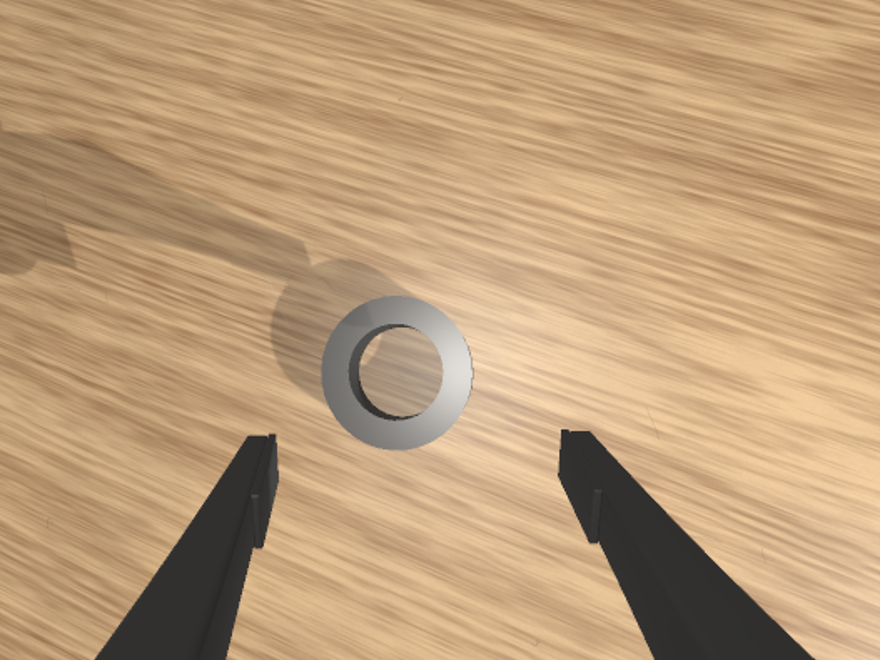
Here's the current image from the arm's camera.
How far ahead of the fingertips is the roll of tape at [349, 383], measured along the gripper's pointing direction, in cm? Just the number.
6.1
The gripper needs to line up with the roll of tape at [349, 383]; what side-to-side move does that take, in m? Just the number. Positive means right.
-0.019
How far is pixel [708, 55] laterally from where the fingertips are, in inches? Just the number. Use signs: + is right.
4.4
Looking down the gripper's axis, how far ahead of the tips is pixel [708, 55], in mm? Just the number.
107
